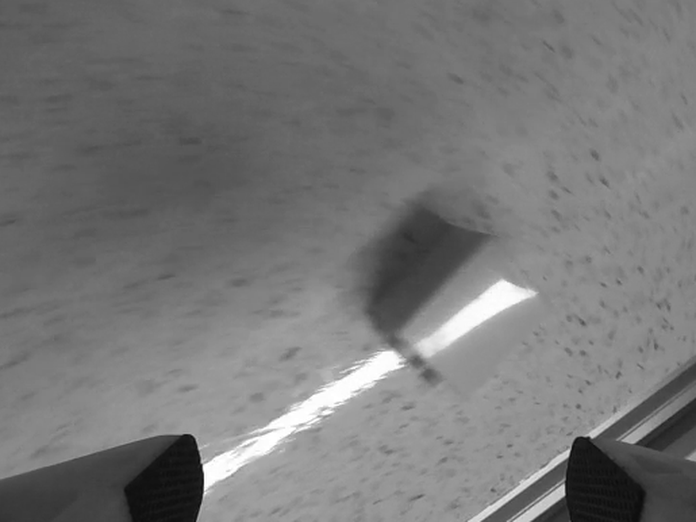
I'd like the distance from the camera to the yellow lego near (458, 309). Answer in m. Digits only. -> 0.148
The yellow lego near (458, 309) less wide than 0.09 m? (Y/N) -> Y.
